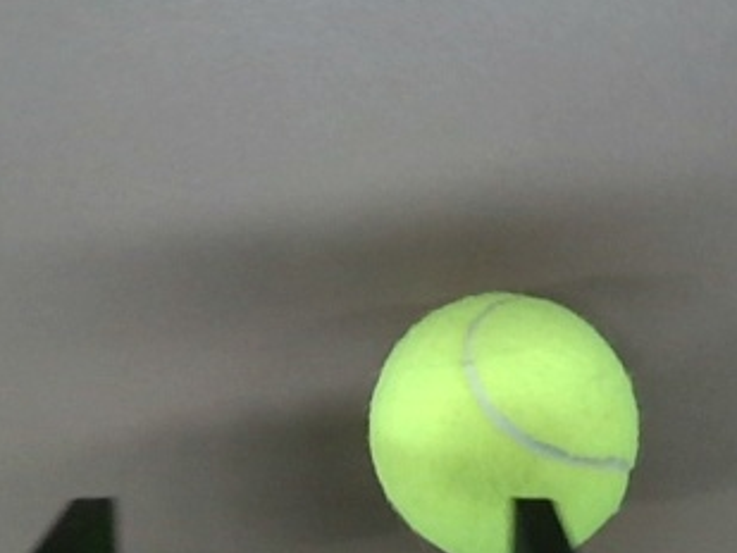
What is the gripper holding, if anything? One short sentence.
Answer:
The gripper isn't holding anything, though one of its fingertips overlaps the tennis ball in view.
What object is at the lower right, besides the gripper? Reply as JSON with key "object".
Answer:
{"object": "tennis ball"}
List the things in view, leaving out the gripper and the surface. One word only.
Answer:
Ball
For point (x=370, y=499) and point (x=506, y=358), how much farther from the camera is the first? No need to be exact.
Answer:
7 cm
